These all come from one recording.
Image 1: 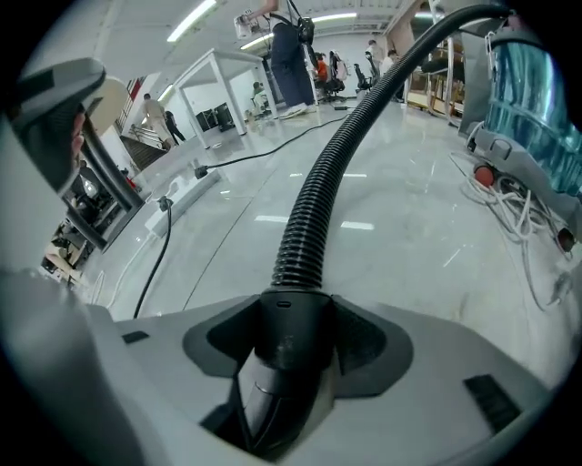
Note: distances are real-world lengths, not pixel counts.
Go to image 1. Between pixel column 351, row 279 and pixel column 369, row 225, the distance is 6.9 cm.
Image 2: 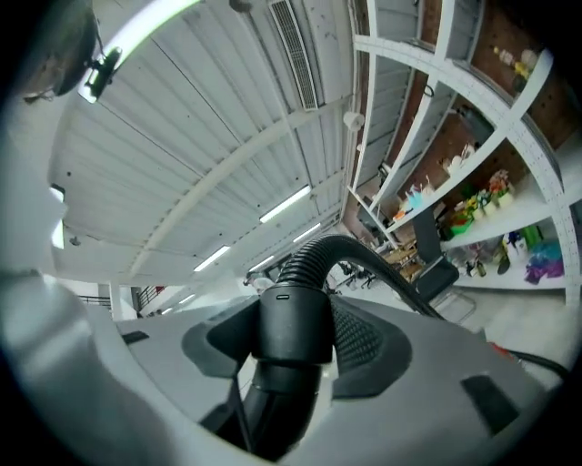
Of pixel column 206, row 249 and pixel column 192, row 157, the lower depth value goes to pixel column 192, row 157.
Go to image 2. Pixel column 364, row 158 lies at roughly 147.5 cm from the camera.
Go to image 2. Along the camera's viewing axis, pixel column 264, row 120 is 152.9 cm out.
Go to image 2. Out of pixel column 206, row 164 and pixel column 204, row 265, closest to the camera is pixel column 206, row 164.
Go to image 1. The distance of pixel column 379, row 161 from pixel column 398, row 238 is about 20.4 cm.
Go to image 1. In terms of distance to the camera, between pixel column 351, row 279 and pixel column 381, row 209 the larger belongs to pixel column 381, row 209.
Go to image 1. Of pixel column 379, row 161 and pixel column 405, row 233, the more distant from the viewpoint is pixel column 379, row 161.
